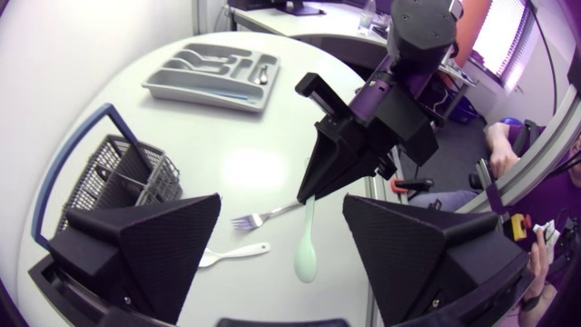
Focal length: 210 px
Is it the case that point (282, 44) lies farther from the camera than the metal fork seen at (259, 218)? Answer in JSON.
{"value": true}

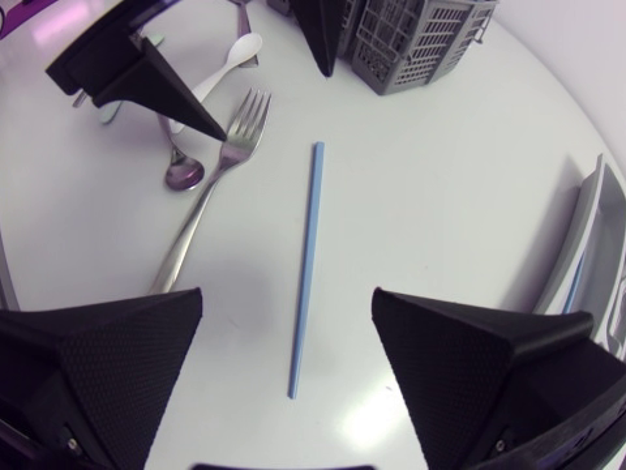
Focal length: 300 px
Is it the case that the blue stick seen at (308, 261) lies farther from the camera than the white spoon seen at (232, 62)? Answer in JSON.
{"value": false}

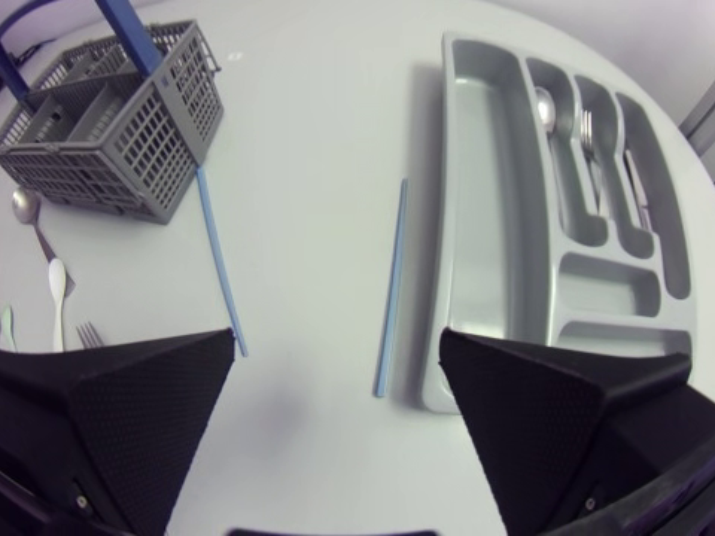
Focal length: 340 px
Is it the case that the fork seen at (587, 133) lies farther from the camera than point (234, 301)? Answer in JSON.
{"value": true}

